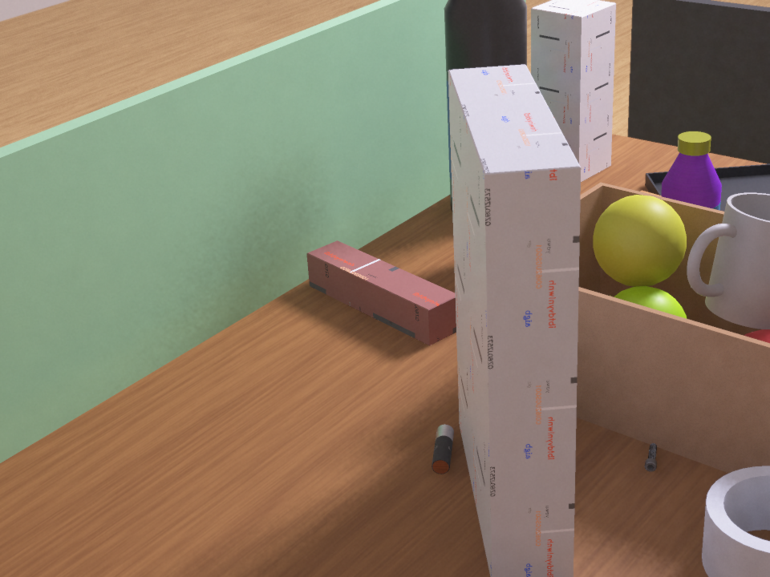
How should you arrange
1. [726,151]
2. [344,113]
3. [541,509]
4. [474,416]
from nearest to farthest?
1. [541,509]
2. [474,416]
3. [344,113]
4. [726,151]

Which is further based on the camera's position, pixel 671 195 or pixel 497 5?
pixel 497 5

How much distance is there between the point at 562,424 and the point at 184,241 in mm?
553

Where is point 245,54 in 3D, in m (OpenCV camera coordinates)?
(-0.142, -0.238, 1.286)

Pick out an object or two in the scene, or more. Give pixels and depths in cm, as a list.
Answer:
- box (577, 74): 144.5 cm
- battery (443, 449): 100.7 cm

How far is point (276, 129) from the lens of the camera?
132.7 centimetres

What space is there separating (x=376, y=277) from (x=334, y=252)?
0.247 ft

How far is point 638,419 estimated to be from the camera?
3.345 feet

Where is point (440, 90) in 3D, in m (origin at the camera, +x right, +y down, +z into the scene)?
(0.068, -0.243, 1.551)

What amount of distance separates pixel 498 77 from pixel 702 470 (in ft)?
1.141

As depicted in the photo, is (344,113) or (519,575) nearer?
(519,575)

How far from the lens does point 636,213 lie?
3.543 ft

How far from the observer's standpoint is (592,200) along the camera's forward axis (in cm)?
118.5

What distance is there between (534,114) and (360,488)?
1.107 ft

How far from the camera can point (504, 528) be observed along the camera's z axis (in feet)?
2.818

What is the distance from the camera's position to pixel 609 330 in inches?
39.51

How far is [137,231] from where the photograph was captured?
3.948 feet

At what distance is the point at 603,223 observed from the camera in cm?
109.8
